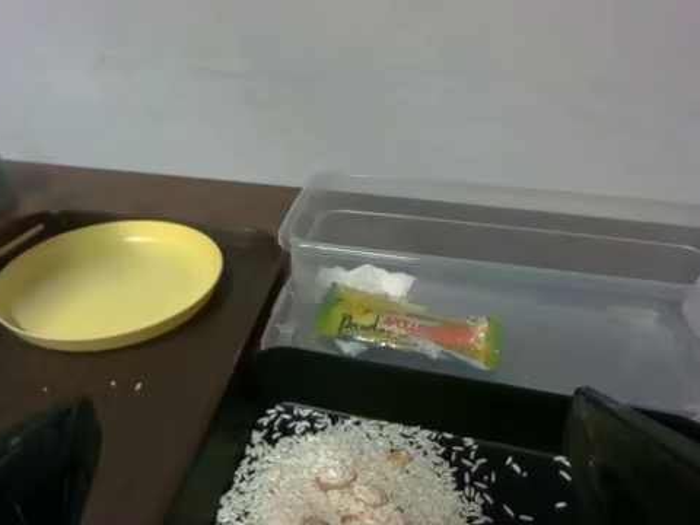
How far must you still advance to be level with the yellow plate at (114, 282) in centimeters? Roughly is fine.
About 30 cm along the axis.
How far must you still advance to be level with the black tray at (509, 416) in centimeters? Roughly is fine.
About 14 cm along the axis.
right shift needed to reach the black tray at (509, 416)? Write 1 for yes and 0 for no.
1
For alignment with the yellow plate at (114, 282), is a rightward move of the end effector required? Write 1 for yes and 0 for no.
0
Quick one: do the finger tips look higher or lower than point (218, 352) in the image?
The finger tips are lower in the image.
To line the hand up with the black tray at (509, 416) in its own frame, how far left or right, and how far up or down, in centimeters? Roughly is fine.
You'd move 11 cm right and 13 cm down.
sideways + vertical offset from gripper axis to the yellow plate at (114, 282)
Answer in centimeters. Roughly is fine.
Go 19 cm left and 12 cm down.
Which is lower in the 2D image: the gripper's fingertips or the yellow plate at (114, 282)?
The gripper's fingertips are lower in the 2D image.
